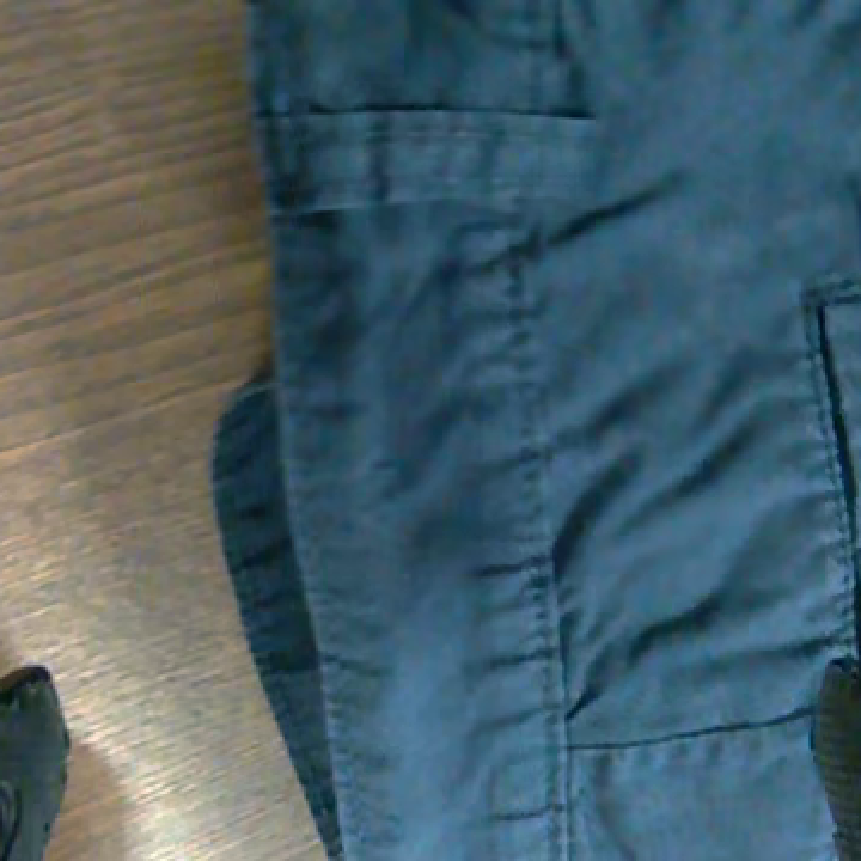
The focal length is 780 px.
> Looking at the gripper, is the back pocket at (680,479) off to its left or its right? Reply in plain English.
That's right.
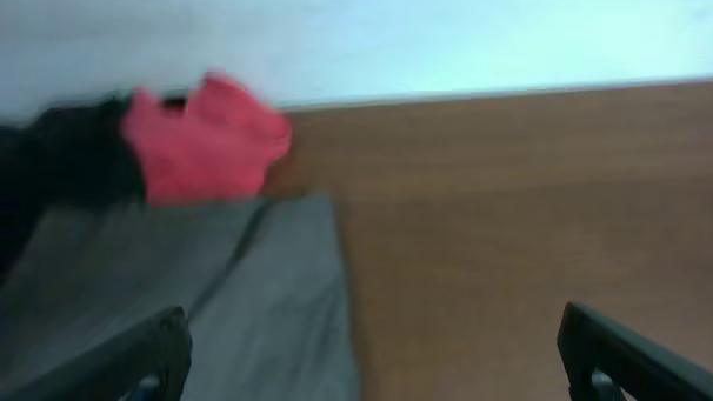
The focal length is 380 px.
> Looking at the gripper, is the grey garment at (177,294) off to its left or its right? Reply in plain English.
That's left.
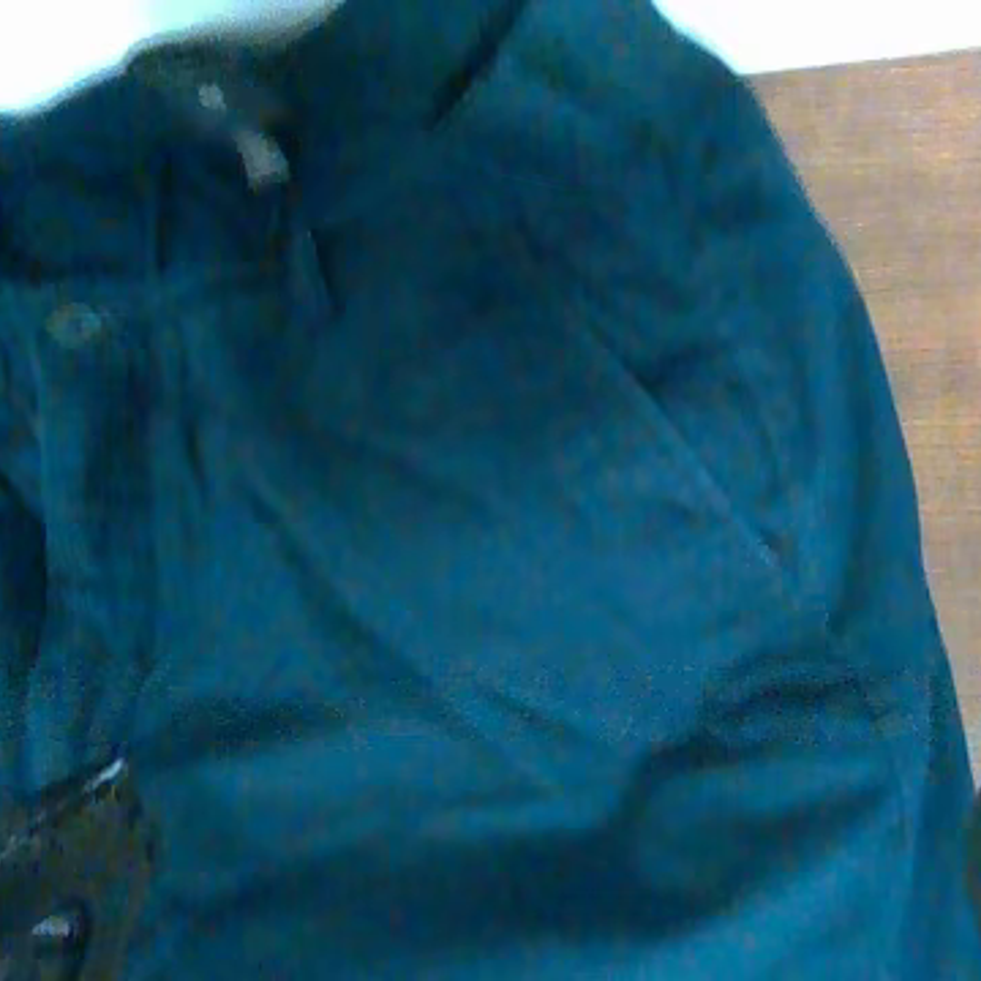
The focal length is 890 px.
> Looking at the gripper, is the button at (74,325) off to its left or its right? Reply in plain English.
That's left.
